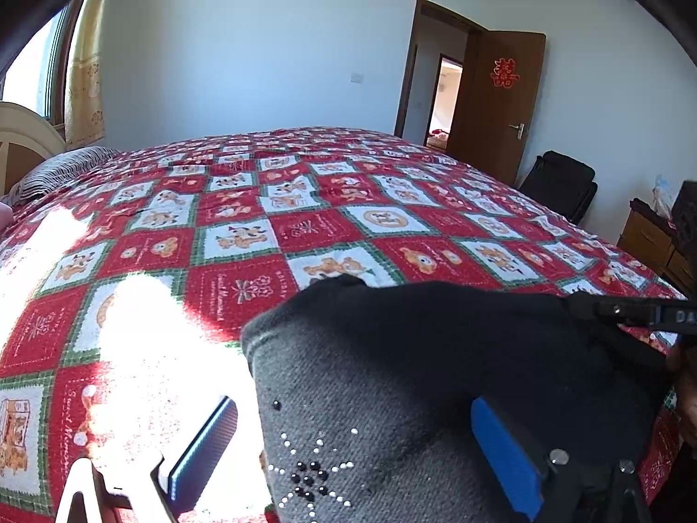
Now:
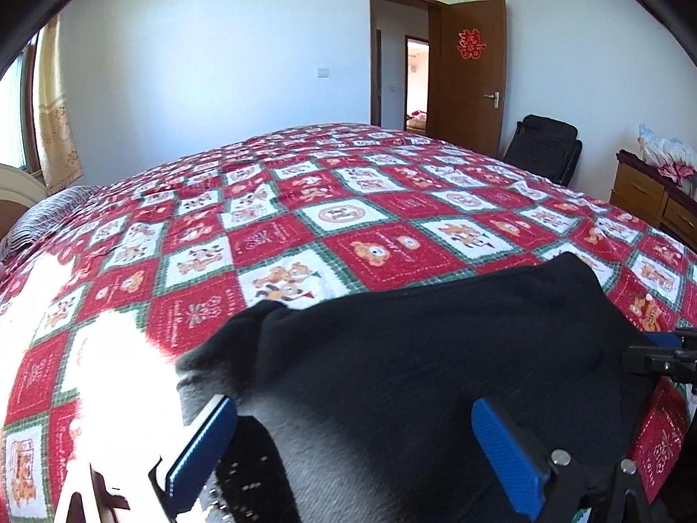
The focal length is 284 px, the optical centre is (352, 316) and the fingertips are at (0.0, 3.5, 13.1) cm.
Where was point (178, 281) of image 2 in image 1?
[218, 255]
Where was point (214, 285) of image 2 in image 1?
[262, 264]
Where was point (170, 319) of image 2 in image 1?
[213, 291]
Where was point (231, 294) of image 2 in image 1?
[282, 276]
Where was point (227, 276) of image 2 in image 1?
[275, 259]
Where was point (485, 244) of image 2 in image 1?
[515, 270]
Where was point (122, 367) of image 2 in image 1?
[154, 334]
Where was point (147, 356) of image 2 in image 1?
[184, 327]
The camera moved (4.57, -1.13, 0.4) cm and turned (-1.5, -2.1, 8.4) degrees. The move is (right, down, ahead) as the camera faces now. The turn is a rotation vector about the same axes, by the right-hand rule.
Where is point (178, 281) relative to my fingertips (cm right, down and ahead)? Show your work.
In image 1: (218, 255)
Lens distortion: too large to triangulate
Depth by eye ≈ 23.0 cm
Right of the camera ≈ -16.4 cm
Down from the camera ≈ -3.2 cm
From the fingertips = (right, down, depth) - fingertips = (-16.4, -3.2, 23.0) - (0.0, 3.5, 13.1) = (-16.4, -6.7, 9.9) cm
Between the fingers? no
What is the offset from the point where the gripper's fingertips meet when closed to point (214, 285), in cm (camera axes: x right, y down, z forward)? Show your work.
In image 1: (262, 264)
Lens distortion: too large to triangulate
Depth by eye ≈ 22.3 cm
Right of the camera ≈ -11.8 cm
Down from the camera ≈ -2.7 cm
From the fingertips = (right, down, depth) - fingertips = (-11.8, -2.7, 22.3) - (0.0, 3.5, 13.1) = (-11.8, -6.2, 9.2) cm
Between the fingers? no
